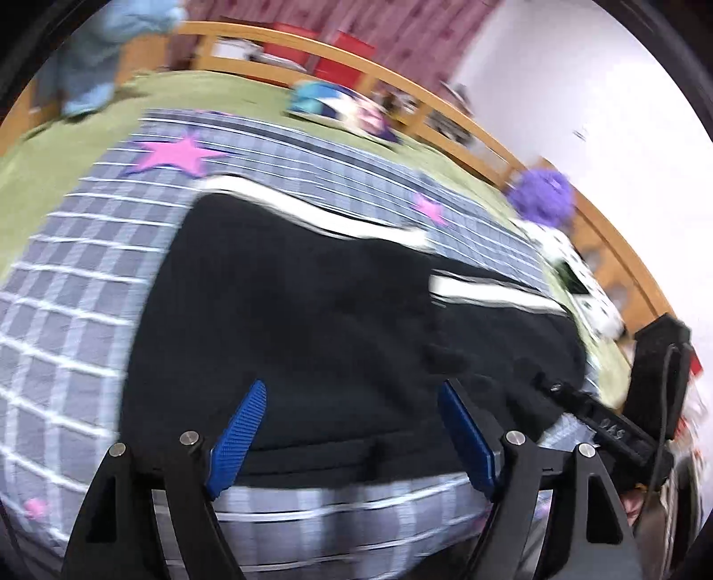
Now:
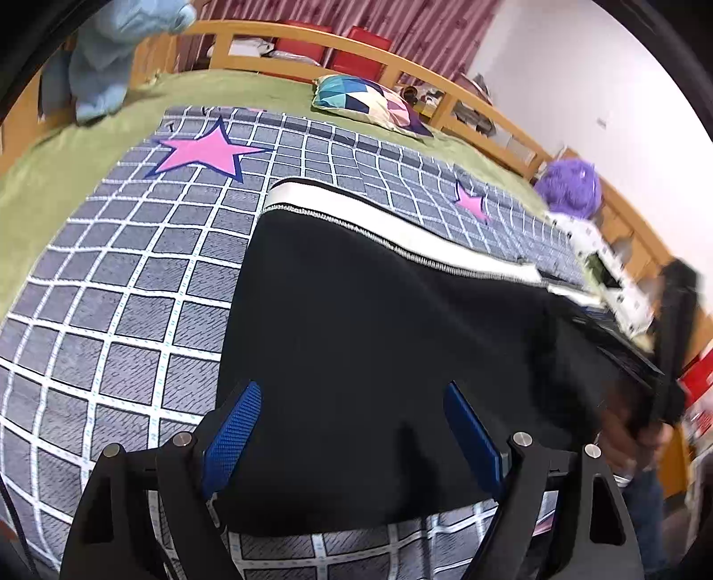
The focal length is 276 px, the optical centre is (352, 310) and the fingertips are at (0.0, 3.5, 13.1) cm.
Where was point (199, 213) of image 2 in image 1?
[167, 212]
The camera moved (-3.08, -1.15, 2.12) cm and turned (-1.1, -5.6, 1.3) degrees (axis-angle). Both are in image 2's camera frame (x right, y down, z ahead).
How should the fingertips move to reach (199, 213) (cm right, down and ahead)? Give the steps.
Same point in image 1: (167, 212)
Lens distortion: too large to triangulate
Estimated depth ≈ 21.6 cm
Right of the camera ≈ -14.1 cm
Down from the camera ≈ -9.0 cm
From the fingertips = (right, down, depth) − fingertips = (-14.1, -9.0, 21.6) − (0.0, 3.5, 13.1) = (-14.1, -12.5, 8.5) cm
Between the fingers? no
